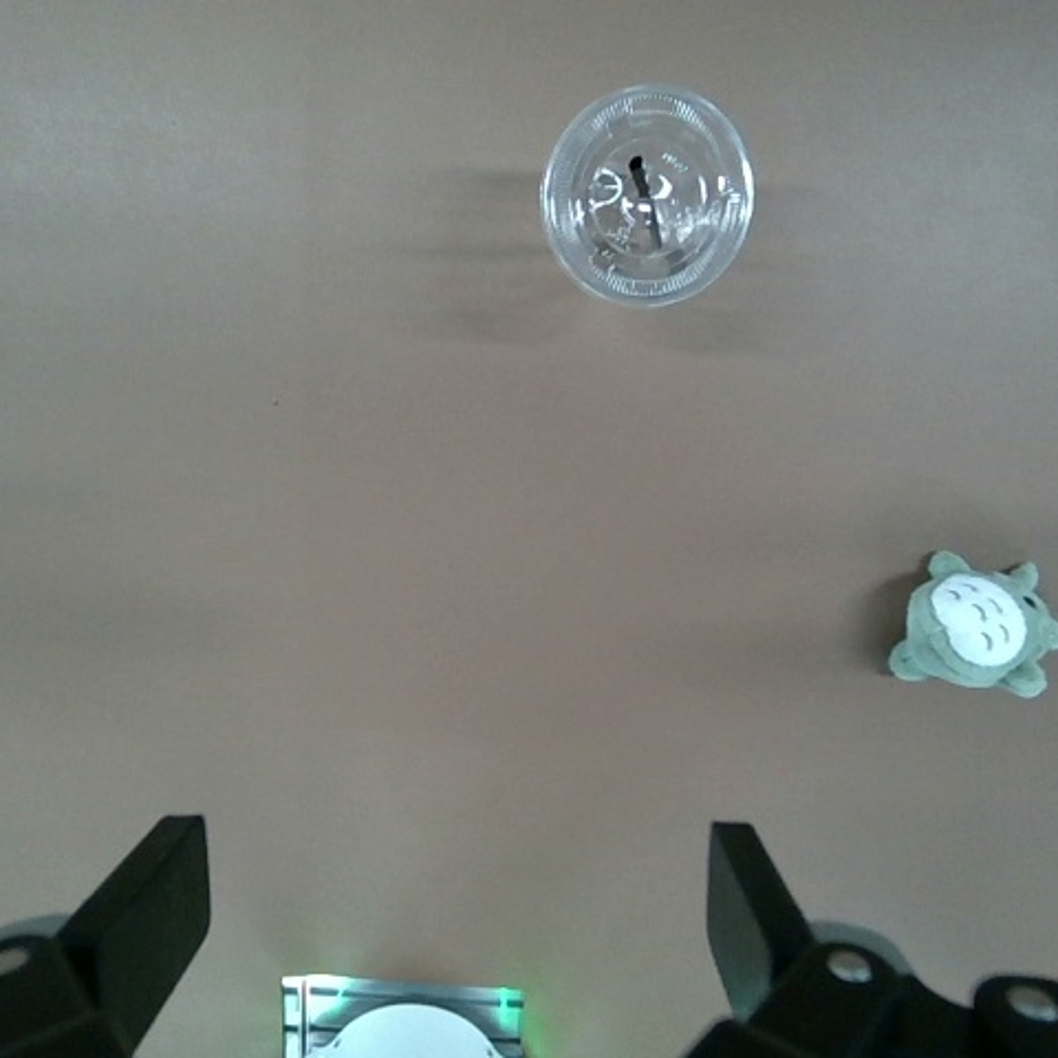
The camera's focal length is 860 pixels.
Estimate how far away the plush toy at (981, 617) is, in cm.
55.8
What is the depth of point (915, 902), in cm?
66.3
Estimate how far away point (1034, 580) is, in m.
0.580
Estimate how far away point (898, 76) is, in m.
0.509
